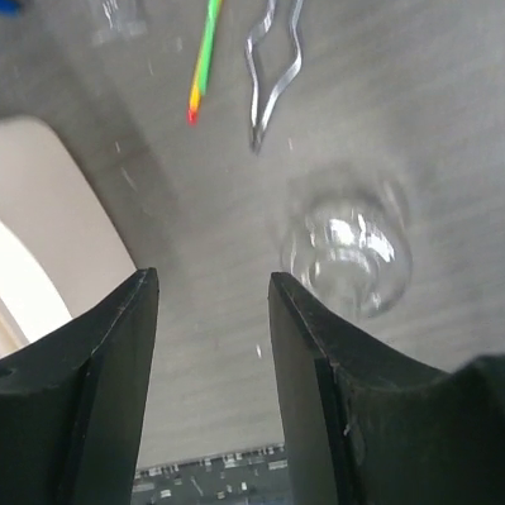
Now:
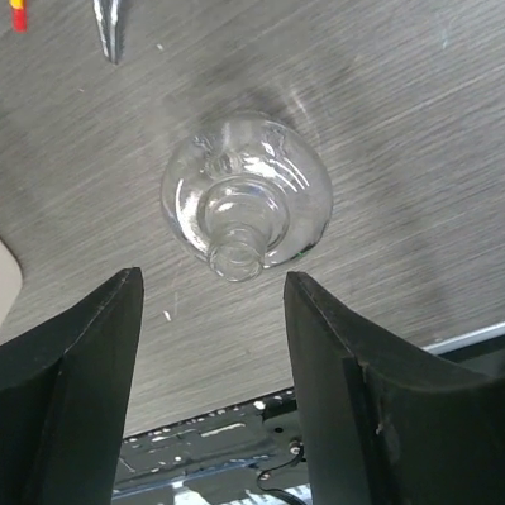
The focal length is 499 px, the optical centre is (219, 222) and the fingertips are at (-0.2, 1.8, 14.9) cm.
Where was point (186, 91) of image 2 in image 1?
[306, 179]
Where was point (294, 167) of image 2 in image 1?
[383, 243]
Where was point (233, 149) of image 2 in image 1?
[337, 225]
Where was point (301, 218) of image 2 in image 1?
[388, 281]
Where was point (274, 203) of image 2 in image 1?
[369, 267]
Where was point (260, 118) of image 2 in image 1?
[359, 204]
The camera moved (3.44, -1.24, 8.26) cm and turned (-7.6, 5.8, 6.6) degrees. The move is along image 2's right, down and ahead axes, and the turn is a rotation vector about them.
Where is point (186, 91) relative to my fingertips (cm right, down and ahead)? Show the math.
Same point in image 1: (306, 179)
Lens distortion: small
With the camera's turn undone = (306, 179) rotated by (7.6, -5.8, -6.6) degrees = (247, 105)
Disparity in x = 247 - 186 = 61 px
Pixels from centre = 247 - 219 = 28 px
Depth = (focal length * move right - pixels from centre * move ahead) / disparity = (499 * 3.44 - 28 * 8.26) / 61 = (1716.56 - 231.28) / 61 = 1485.28 / 61 = 24.3 cm
Right of the camera = (x - centre x) * depth / focal length = (186 - 219) * 24.3 / 499 = -1.6 cm
Down from the camera = (y - centre y) * depth / focal length = (91 - 222) * 24.3 / 499 = -6.4 cm
From the fingertips = (right, down, depth) - fingertips = (-1.6, -6.4, 24.3) - (-0.2, 1.8, 14.9) = (-1.4, -8.2, 9.4) cm
If I closed now, would that point be between the fingertips? no
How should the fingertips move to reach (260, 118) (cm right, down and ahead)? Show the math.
Same point in image 1: (359, 204)
Lens distortion: small
With the camera's turn undone = (359, 204) rotated by (7.6, -5.8, -6.6) degrees = (301, 125)
Disparity in x = 301 - 260 = 41 px
Pixels from centre = 301 - 219 = 82 px
Depth = (focal length * move right - pixels from centre * move ahead) / disparity = (499 * 3.44 - 82 * 8.26) / 41 = (1716.56 - 677.32) / 41 = 1039.24 / 41 = 25.3 cm
Right of the camera = (x - centre x) * depth / focal length = (260 - 219) * 25.3 / 499 = 2.1 cm
Down from the camera = (y - centre y) * depth / focal length = (118 - 222) * 25.3 / 499 = -5.3 cm
From the fingertips = (right, down, depth) - fingertips = (2.1, -5.3, 25.3) - (-0.2, 1.8, 14.9) = (2.3, -7.1, 10.4) cm
If I closed now, would that point be between the fingertips? no
